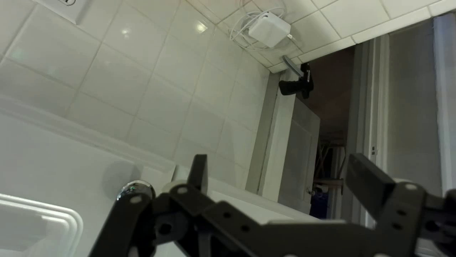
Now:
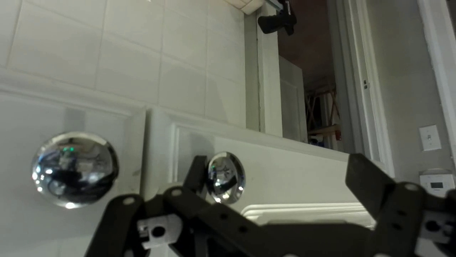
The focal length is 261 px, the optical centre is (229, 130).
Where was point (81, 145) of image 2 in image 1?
[140, 188]
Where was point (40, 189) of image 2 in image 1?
hidden
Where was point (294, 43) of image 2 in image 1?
[317, 94]
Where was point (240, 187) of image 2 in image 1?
hidden
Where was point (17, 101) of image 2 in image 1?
[113, 156]
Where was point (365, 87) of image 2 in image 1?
[373, 153]
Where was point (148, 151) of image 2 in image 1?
hidden
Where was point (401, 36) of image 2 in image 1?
[416, 114]
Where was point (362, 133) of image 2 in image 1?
hidden
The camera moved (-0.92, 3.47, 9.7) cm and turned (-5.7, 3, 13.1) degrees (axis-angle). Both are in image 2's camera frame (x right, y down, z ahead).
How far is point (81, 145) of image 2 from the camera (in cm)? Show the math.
In image 1: (140, 188)
Lens distortion: small
With the camera's turn undone = (140, 188) rotated by (5.7, -3, -13.1) degrees = (139, 182)
Disparity in x = 139 - 81 = 58 px
Pixels from centre = 139 - 229 = -90 px
Depth = (focal length * move right - pixels from centre * move ahead) / disparity = (261 * (-0.92) - (-90) * 9.7) / 58 = (-240.12 - (-873)) / 58 = 632.88 / 58 = 10.9 cm
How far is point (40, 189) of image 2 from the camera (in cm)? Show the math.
In image 1: hidden, so can't triangulate
Depth by eye ≈ 10.1 cm
